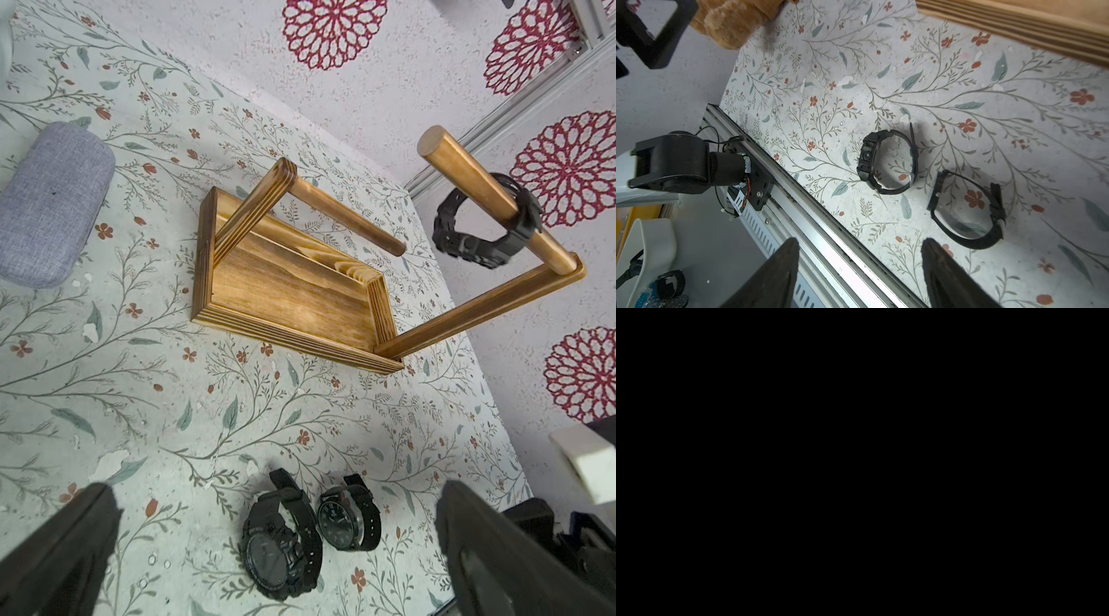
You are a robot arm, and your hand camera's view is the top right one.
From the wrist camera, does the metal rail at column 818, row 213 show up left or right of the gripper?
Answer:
Left
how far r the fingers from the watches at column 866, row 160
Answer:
Around 4.0 inches
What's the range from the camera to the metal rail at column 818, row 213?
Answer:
Around 10.7 inches
